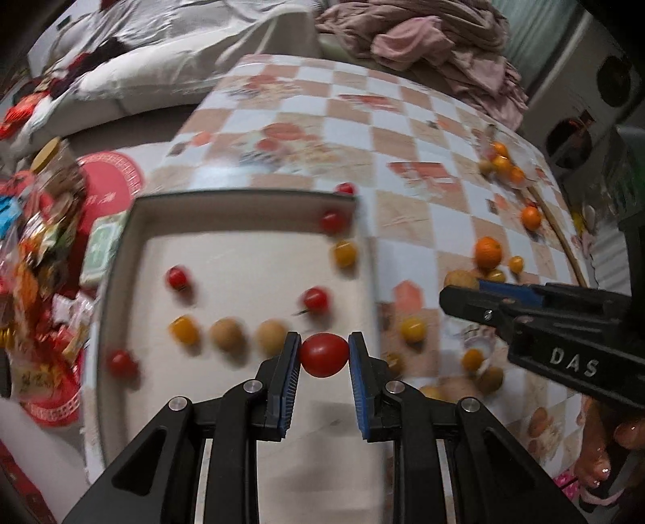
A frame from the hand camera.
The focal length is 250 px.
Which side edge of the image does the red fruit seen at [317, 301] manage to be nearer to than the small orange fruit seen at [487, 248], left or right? left
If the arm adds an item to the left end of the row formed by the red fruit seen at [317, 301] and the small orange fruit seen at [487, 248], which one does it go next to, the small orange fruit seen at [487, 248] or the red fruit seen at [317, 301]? the red fruit
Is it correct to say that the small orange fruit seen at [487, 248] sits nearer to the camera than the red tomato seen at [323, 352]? no
